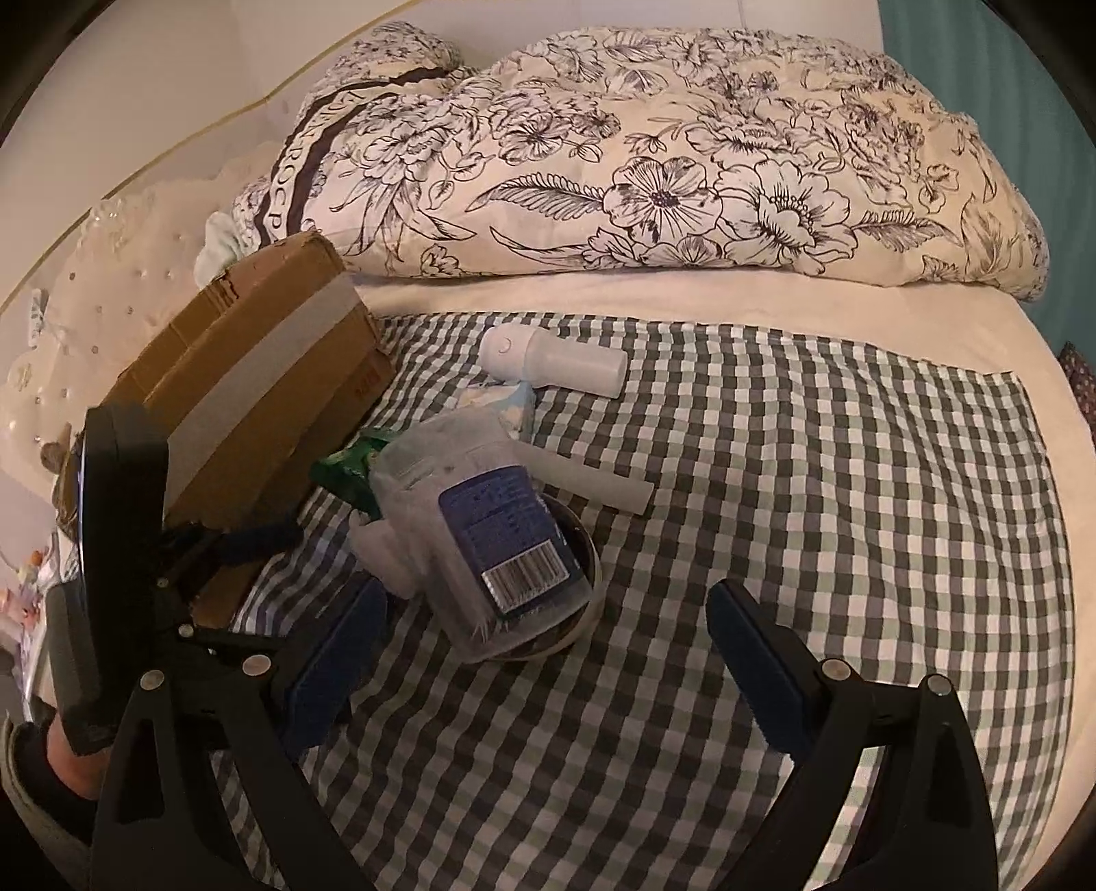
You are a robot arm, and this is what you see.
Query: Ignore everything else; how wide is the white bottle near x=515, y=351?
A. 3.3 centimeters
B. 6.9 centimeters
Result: A. 3.3 centimeters
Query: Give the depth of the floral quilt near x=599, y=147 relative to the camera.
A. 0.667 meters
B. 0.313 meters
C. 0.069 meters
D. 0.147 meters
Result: B. 0.313 meters
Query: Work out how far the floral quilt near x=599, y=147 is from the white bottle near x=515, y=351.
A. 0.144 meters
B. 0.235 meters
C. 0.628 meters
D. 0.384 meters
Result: B. 0.235 meters
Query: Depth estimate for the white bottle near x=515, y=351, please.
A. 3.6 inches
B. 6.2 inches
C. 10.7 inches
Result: C. 10.7 inches
